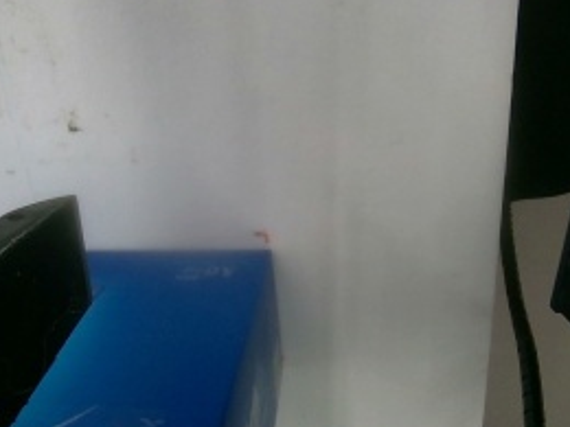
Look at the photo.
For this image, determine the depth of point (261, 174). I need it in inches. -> 11.5 inches
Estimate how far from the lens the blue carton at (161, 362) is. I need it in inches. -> 8.5 inches
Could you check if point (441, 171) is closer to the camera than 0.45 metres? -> Yes
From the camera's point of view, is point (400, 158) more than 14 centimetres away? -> Yes
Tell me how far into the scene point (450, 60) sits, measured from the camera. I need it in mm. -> 257 millimetres
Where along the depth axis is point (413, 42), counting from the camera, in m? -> 0.255 metres
